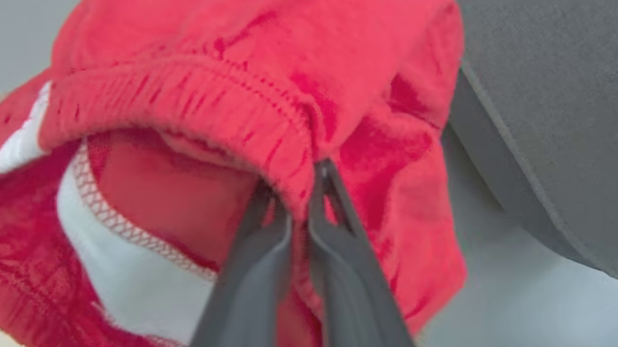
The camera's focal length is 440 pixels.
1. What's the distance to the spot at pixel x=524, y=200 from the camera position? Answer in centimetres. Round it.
I'd estimate 39 centimetres.
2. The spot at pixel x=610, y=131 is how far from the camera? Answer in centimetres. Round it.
Its depth is about 29 centimetres.
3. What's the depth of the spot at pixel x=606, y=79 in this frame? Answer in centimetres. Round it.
28 centimetres.
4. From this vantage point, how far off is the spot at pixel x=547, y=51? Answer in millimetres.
Roughly 305 millimetres.
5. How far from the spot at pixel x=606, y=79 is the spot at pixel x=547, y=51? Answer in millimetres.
Roughly 43 millimetres.
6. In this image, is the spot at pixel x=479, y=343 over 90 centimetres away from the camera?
No
